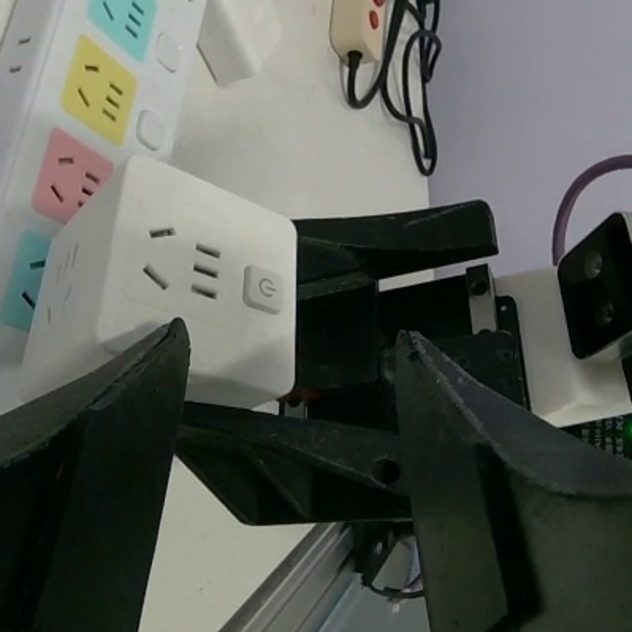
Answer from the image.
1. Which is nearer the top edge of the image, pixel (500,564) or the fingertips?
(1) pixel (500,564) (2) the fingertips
(2)
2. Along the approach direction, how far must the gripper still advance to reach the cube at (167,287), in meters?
0.015 m
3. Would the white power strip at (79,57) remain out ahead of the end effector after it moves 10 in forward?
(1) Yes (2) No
(2)
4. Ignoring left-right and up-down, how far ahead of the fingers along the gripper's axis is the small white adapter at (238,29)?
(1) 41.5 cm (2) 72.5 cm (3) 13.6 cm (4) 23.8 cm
(4)
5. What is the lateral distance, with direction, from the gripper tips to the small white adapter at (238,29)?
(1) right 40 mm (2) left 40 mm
(2)
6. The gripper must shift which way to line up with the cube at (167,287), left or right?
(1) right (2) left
(2)
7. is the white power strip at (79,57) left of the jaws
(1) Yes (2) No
(1)
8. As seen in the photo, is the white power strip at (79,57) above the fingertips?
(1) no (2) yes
(2)
